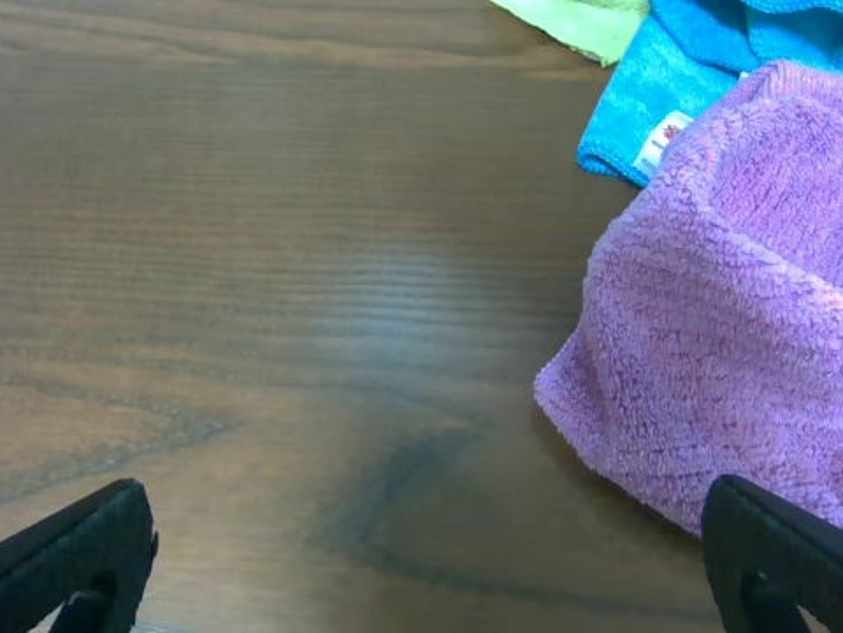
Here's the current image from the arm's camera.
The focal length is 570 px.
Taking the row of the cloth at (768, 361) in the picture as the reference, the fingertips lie below it.
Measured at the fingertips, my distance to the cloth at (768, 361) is 132mm.
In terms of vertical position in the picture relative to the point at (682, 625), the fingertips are further up.
